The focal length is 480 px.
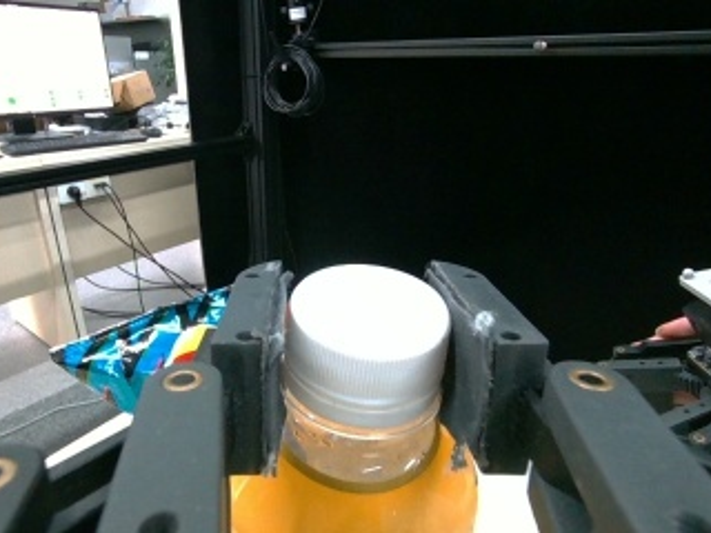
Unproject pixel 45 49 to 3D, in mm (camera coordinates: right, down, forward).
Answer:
(-1034, -724, 1524)

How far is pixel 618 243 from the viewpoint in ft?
3.569

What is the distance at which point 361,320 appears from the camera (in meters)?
0.076

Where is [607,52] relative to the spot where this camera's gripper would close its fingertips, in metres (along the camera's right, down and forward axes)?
(0.487, -0.424, 0.858)

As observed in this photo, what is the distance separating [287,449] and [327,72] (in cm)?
133.8

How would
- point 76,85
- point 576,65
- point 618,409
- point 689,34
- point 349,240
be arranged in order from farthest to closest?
point 76,85
point 349,240
point 576,65
point 689,34
point 618,409

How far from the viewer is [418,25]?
115.0 centimetres

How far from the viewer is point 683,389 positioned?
31.5cm

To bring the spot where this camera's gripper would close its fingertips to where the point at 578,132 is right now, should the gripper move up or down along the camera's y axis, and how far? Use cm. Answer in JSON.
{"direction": "up", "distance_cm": 29.4}

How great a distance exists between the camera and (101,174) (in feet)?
3.461

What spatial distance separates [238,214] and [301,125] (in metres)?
0.331

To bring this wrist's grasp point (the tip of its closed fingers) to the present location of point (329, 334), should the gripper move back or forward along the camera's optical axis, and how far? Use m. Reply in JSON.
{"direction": "back", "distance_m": 0.042}

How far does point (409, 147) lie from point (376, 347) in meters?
1.236

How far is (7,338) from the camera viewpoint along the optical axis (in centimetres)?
169.7

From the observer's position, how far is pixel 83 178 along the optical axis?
101.7cm

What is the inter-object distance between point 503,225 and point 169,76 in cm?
358.6

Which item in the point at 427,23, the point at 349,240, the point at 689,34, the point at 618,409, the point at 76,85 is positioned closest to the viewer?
the point at 618,409

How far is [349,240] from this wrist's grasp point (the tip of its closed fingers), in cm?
133.5

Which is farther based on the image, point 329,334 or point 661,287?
point 661,287

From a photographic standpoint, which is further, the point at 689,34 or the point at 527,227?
the point at 527,227

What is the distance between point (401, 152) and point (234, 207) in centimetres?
53.9

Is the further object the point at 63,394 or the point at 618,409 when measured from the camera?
the point at 63,394

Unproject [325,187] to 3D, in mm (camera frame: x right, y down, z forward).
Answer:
(-91, -233, 1425)

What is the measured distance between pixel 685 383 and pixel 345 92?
3.749 feet

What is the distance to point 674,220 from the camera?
1.031 metres

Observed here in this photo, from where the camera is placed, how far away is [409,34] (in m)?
1.165

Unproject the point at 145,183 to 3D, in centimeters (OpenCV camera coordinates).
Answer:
(-72.1, -28.6, 160.4)
